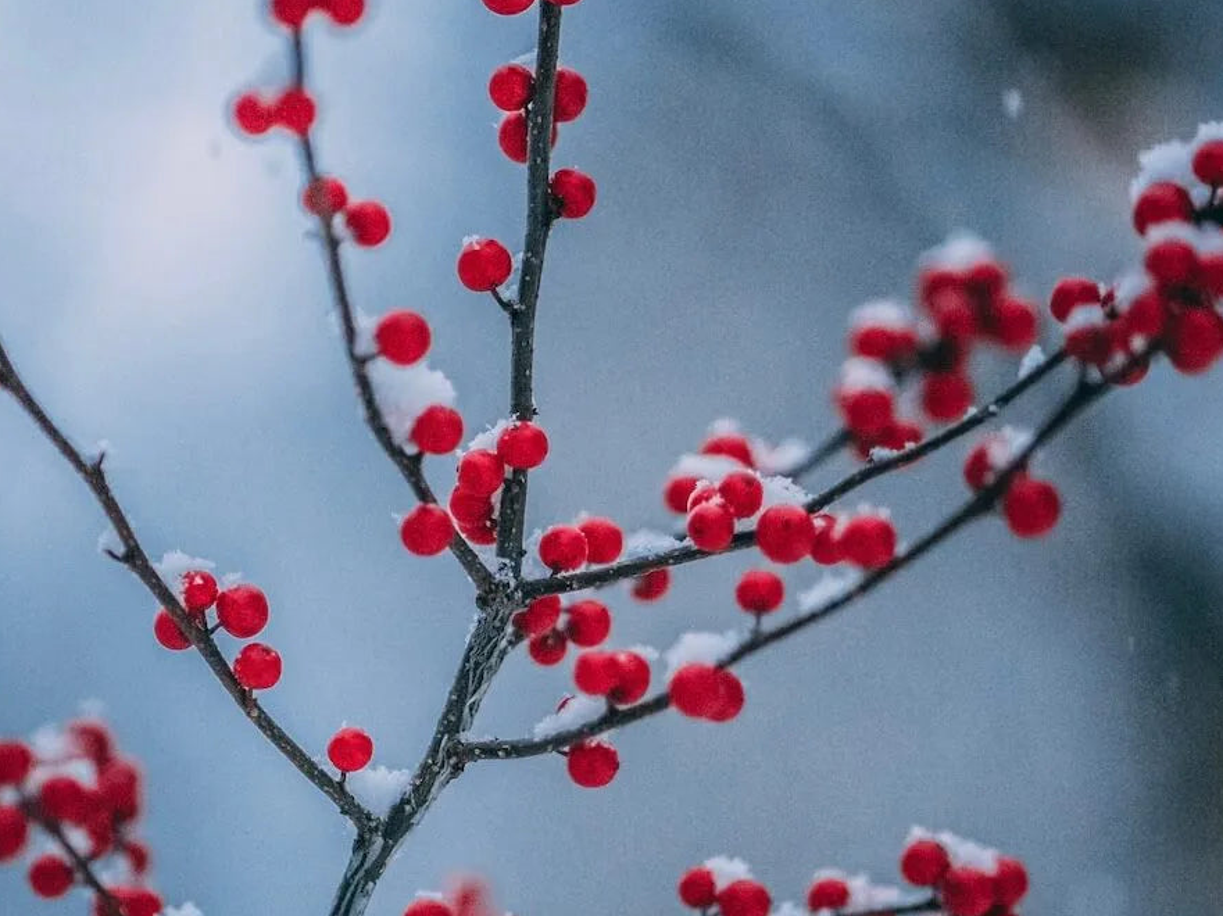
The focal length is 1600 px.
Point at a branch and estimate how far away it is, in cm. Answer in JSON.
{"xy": [339, 283], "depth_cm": 21.2}
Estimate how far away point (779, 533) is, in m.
0.235
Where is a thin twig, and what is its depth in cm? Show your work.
Pixel: (805, 616)
Edges: (467, 761), (1105, 392)
Size in the image = √((1105 - 467)² + (761 - 392)²) = 737 px
Physical size ≈ 10.6 cm
Distance from the camera = focal length · physical size / size in the image = 1600 · 10.6 / 737 = 23.0 cm
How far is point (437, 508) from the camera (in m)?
0.238
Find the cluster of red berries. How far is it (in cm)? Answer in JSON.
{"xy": [1176, 263], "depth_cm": 21.5}
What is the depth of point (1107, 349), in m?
0.220
